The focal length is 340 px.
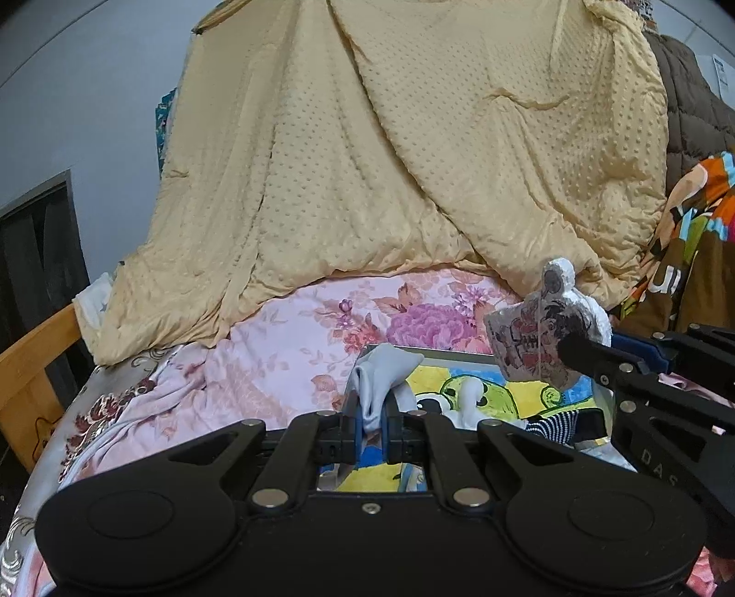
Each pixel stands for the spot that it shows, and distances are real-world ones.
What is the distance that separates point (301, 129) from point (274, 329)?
1.323 ft

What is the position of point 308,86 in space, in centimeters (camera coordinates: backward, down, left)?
(-60.9, -49.6, 13.7)

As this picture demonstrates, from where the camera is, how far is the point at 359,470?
0.345m

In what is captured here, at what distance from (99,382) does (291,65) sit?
2.405ft

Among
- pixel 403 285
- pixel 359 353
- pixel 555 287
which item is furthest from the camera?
pixel 403 285

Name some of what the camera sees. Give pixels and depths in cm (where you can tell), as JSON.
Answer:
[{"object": "colourful cartoon blanket", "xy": [693, 220]}, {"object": "pink floral bedsheet", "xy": [285, 348], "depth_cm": 48.0}, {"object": "striped sock", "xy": [556, 424], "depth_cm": 30.5}, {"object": "yellow dotted quilt", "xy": [391, 160], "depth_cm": 64.1}, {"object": "light grey sock", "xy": [378, 376], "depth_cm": 13.8}]

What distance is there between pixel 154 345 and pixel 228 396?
176 mm

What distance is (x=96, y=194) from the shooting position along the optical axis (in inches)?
35.04

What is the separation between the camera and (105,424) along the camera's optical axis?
310 millimetres

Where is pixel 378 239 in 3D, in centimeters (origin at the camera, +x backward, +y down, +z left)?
(-53.8, -12.4, -1.1)

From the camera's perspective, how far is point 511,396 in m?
0.430

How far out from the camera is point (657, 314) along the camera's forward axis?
389mm

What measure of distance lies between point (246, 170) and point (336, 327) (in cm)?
44.0

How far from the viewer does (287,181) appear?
59.0cm

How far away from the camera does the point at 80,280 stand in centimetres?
103.7

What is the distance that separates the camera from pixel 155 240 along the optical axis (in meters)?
0.659

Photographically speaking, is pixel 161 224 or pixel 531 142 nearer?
pixel 531 142

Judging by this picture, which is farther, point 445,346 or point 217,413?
point 445,346
